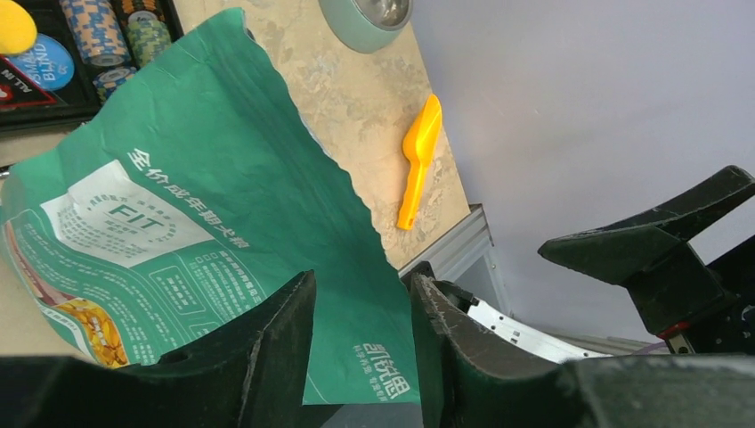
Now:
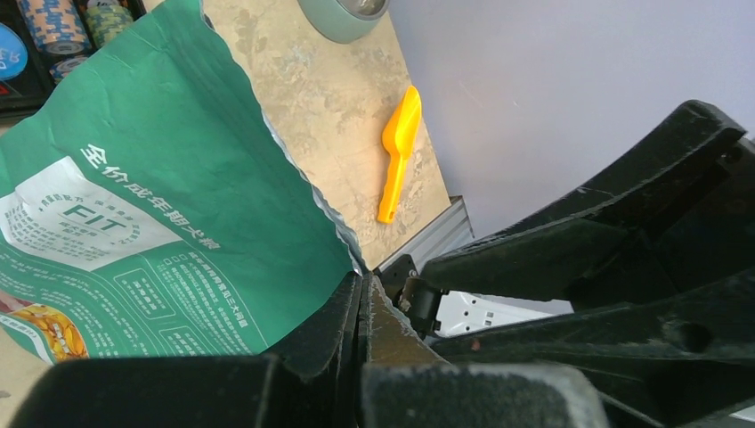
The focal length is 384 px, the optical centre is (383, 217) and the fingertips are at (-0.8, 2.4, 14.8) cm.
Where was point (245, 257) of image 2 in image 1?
[271, 256]
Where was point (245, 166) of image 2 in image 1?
[275, 169]
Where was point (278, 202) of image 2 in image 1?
[304, 204]
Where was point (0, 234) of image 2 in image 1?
[52, 232]
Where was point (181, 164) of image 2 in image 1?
[217, 167]
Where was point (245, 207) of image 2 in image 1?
[274, 208]
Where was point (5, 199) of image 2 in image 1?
[59, 199]
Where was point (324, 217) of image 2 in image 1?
[350, 218]
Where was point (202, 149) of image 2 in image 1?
[237, 153]
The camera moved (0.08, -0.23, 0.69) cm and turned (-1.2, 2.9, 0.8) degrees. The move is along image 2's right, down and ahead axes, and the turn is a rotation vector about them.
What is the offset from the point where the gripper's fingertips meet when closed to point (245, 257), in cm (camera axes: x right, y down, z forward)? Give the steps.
Match in image 1: (271, 256)
Lens distortion: small
Without the rotation = (271, 256) rotated by (1.2, -2.9, -0.8) degrees = (250, 250)
Shift in y = 250 − 257 = -7 px, too small to triangulate
Depth by eye ≈ 17.1 cm
Right of the camera = (x − centre x) × depth ÷ focal length = (245 − 383) × 17.1 ÷ 384 = -6.1 cm
Down from the camera = (y − centre y) × depth ÷ focal length = (257 − 217) × 17.1 ÷ 384 = 1.8 cm
Offset = (right, down, depth) − fingertips = (-6.1, 1.8, 17.1) − (-0.8, 2.4, 14.8) = (-5.3, -0.6, 2.3) cm
Between the fingers? no
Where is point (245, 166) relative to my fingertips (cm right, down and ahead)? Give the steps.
Match in image 1: (275, 169)
Lens distortion: small
Without the rotation = (275, 169) rotated by (1.2, -2.9, -0.8) degrees = (253, 162)
Shift in x = 253 − 245 = 8 px, too small to triangulate
Depth by eye ≈ 13.3 cm
Right of the camera = (x − centre x) × depth ÷ focal length = (245 − 383) × 13.3 ÷ 384 = -4.8 cm
Down from the camera = (y − centre y) × depth ÷ focal length = (166 − 217) × 13.3 ÷ 384 = -1.8 cm
Offset = (right, down, depth) − fingertips = (-4.8, -1.8, 13.3) − (-0.8, 2.4, 14.8) = (-4.0, -4.2, -1.5) cm
Between the fingers? no
